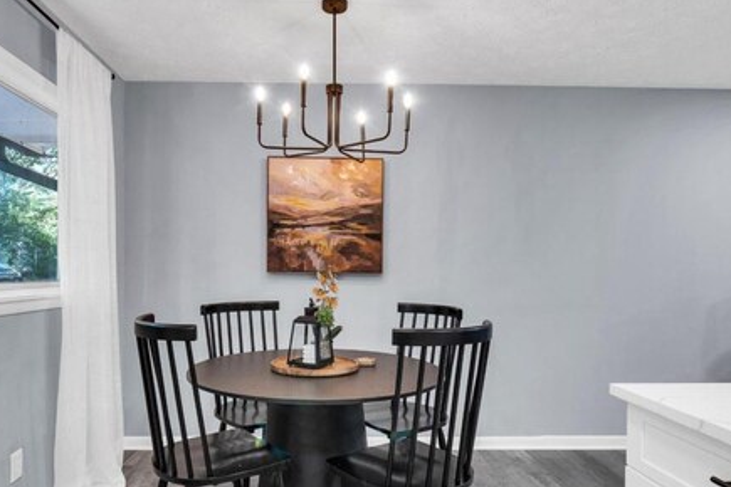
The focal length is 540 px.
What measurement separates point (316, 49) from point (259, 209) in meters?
1.09

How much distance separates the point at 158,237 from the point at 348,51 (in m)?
1.72

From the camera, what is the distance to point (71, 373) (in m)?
2.49

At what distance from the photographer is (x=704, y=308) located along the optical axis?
389 centimetres

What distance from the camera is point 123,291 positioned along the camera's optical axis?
11.5 ft

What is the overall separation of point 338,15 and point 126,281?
2.16m

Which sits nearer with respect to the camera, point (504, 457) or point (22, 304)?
point (22, 304)

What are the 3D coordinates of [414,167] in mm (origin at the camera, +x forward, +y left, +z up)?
(3748, -321, 511)

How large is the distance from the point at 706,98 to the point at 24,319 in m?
4.42

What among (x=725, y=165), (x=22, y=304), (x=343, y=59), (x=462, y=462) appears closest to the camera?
(x=462, y=462)

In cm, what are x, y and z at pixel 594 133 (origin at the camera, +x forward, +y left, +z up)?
(390, -156, 74)

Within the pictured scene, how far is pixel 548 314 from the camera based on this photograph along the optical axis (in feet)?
12.5

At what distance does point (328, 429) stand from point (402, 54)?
2.19 meters

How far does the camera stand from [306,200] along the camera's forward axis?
11.9 ft

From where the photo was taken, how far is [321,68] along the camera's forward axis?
3427 millimetres

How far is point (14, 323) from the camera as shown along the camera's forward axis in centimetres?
223

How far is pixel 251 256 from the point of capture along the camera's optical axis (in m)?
3.62

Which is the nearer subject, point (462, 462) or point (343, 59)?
point (462, 462)

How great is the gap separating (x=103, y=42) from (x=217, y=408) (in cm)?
213

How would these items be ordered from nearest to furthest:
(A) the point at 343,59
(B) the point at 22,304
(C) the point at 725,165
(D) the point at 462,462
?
(D) the point at 462,462 → (B) the point at 22,304 → (A) the point at 343,59 → (C) the point at 725,165

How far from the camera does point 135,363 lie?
3.49 m

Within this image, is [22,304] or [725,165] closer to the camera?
[22,304]

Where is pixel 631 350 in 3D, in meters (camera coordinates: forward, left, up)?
(3.83, -1.83, -0.75)
